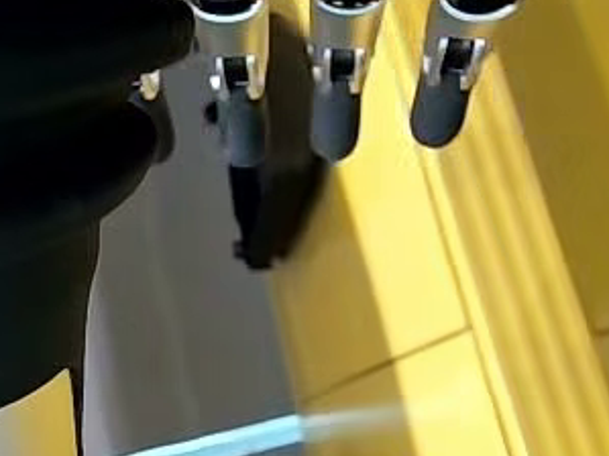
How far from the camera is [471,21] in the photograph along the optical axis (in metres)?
0.129

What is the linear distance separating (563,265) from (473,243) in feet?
0.113

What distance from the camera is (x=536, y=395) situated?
22.5 centimetres

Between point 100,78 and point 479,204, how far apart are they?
200 mm

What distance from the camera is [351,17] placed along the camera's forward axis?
0.478ft

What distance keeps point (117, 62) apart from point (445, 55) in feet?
0.324

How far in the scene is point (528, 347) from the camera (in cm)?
22.9

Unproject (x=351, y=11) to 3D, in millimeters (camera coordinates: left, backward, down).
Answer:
(-10, -144, -47)

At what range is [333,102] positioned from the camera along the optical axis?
0.552 ft

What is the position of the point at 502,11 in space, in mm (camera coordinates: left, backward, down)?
(-37, -123, -40)

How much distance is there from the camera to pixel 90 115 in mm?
61

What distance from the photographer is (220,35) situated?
0.479 ft

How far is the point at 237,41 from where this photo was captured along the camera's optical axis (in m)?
0.149

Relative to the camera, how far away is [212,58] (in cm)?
15.2

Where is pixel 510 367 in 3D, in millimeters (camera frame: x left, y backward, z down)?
(-73, -227, 50)
